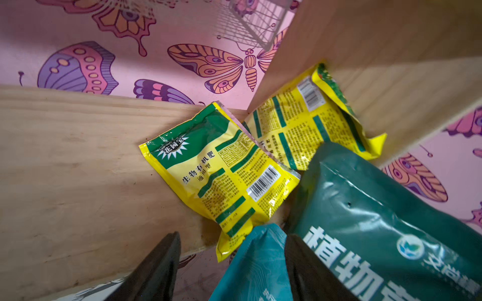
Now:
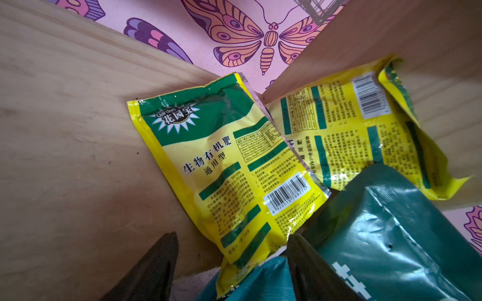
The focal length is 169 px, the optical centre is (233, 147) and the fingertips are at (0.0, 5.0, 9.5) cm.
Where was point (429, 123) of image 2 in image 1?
[356, 102]
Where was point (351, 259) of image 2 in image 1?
[322, 221]
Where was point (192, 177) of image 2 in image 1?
[189, 184]
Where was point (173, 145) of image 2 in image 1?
[173, 167]
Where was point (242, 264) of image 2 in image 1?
[233, 234]
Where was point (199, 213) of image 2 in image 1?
[198, 207]
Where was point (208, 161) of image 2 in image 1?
[200, 172]
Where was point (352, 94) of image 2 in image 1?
[299, 95]
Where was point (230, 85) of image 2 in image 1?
[211, 112]
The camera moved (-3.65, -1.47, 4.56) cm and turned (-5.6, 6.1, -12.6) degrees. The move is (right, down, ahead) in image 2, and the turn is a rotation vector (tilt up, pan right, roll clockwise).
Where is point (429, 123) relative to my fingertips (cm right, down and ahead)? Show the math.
In image 1: (356, 102)
Lens distortion: small
Without the rotation = (356, 102) rotated by (5.6, -6.1, 12.6) degrees = (341, 113)
Parallax in x = 341 − 429 = -88 px
Pixels from centre = 341 − 233 = 108 px
Depth = (focal length × move right − pixels from centre × move ahead) ÷ parallax = (169 × (-3.65) − 108 × 4.56) ÷ (-88) = (-616.85 − 492.48) ÷ (-88) = -1109.33 ÷ (-88) = 12.6 cm
Right of the camera = (x − centre x) × depth ÷ focal length = (429 − 233) × 12.6 ÷ 169 = 14.6 cm
Down from the camera = (y − centre y) × depth ÷ focal length = (123 − 147) × 12.6 ÷ 169 = -1.8 cm
Offset = (right, down, depth) − fingertips = (14.6, -1.8, 12.6) − (0.0, 5.0, 9.5) = (14.6, -6.8, 3.1) cm
Between the fingers? no
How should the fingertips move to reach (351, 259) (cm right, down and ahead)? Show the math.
In image 1: (322, 221)
Lens distortion: small
Without the rotation = (322, 221) rotated by (5.6, -6.1, 12.6) degrees = (283, 214)
Parallax in x = 283 − 351 = -68 px
Pixels from centre = 283 − 233 = 50 px
Depth = (focal length × move right − pixels from centre × move ahead) ÷ parallax = (169 × (-3.65) − 50 × 4.56) ÷ (-68) = (-616.85 − 228) ÷ (-68) = -844.85 ÷ (-68) = 12.4 cm
Right of the camera ≈ 8.7 cm
Down from the camera ≈ 7.7 cm
Offset = (right, down, depth) − fingertips = (8.7, 7.7, 12.4) − (0.0, 5.0, 9.5) = (8.7, 2.7, 2.9) cm
Between the fingers? no
